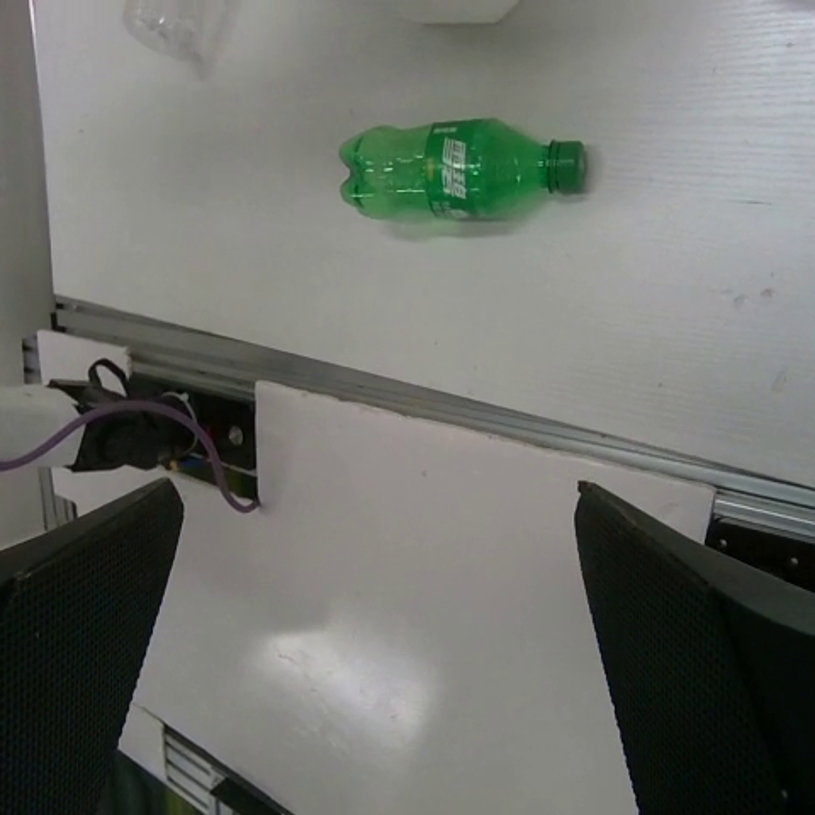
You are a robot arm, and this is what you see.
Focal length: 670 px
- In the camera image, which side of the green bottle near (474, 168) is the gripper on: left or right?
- Left.
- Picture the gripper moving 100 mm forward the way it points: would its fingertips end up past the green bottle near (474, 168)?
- No.
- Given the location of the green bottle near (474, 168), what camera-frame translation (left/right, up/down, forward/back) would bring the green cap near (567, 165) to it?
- Left 57 mm, down 1 mm, forward 4 mm.
